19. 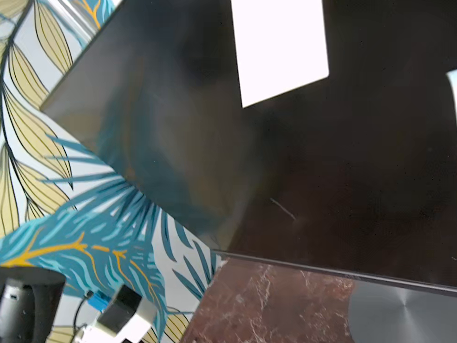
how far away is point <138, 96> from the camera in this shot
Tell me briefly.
About 0.314 m.
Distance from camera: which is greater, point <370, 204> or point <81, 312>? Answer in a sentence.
The more distant is point <81, 312>.
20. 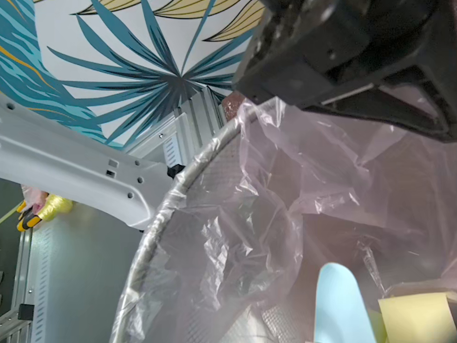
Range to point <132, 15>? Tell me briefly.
Depth: 0.553 m.
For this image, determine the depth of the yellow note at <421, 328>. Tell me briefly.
Maybe 0.222 m.
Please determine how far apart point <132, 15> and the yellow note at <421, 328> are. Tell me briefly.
Approximately 0.568 m.
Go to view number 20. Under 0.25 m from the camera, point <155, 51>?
no
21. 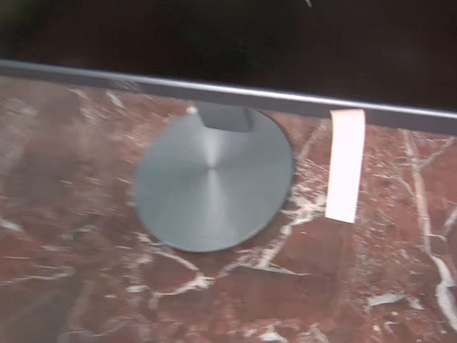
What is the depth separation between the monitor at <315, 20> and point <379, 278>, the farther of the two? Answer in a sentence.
That's about 0.143 m.
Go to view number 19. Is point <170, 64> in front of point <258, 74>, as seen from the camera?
no
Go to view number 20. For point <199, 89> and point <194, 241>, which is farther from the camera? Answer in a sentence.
I think point <199, 89>.
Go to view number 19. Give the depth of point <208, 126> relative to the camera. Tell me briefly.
About 0.290 m from the camera.
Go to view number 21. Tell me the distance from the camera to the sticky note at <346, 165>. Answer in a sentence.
It's about 0.194 m away.
